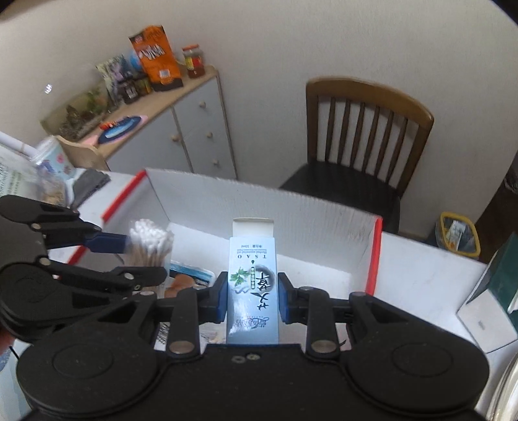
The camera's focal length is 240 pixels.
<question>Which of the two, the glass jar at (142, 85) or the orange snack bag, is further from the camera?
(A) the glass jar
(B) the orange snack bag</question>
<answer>(A) the glass jar</answer>
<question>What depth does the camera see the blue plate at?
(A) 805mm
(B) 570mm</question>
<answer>(B) 570mm</answer>
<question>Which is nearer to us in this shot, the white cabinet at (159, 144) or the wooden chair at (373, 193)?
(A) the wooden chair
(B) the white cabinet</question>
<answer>(B) the white cabinet</answer>
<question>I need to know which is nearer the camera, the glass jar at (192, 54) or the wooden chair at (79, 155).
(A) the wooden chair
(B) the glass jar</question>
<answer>(A) the wooden chair</answer>
